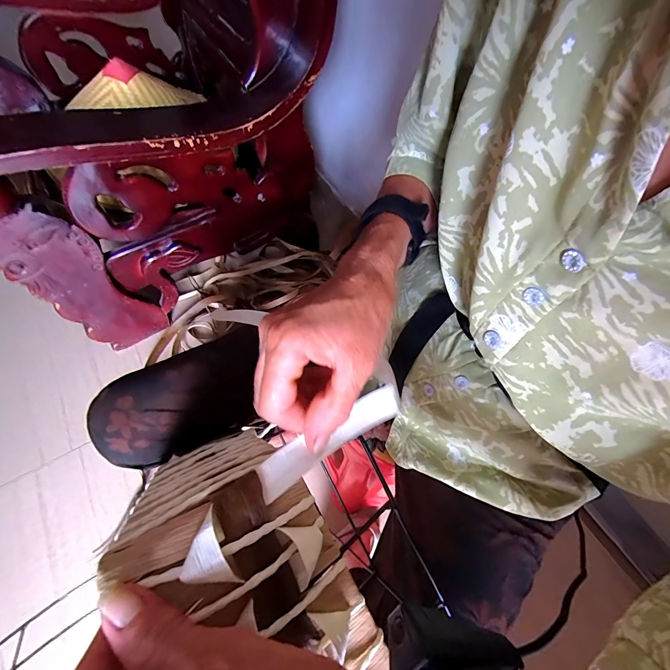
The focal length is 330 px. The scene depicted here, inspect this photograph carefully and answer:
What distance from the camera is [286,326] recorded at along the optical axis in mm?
181

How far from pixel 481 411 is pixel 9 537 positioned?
1.005 metres

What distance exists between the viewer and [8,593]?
2.223 ft

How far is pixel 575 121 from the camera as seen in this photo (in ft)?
0.541

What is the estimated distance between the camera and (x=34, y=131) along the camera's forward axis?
512mm

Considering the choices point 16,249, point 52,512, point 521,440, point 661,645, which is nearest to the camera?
point 661,645

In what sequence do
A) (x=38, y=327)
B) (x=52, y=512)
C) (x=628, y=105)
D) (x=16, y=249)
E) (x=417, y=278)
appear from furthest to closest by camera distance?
1. (x=38, y=327)
2. (x=52, y=512)
3. (x=16, y=249)
4. (x=417, y=278)
5. (x=628, y=105)

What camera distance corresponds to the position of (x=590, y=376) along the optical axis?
0.208 m

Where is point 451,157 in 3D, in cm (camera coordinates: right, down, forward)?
(8.1, -12.3, 23.2)

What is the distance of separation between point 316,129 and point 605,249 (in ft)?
2.965

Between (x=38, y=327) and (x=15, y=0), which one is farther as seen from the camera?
(x=38, y=327)

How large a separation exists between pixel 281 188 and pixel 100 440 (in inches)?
26.01

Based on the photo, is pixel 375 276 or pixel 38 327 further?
pixel 38 327

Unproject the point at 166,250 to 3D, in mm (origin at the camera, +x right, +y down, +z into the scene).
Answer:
(-387, -195, 767)

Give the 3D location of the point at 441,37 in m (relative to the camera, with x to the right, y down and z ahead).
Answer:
(0.067, -0.187, 0.210)

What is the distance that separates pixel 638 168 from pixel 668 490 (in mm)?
202

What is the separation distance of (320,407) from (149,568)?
0.354 ft

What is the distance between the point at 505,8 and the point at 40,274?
82.0 cm

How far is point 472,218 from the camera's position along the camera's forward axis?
242 millimetres

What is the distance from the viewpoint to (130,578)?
0.481 feet

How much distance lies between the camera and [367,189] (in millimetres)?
1094

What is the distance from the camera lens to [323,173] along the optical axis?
1.011 meters

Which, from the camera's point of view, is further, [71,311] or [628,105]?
[71,311]
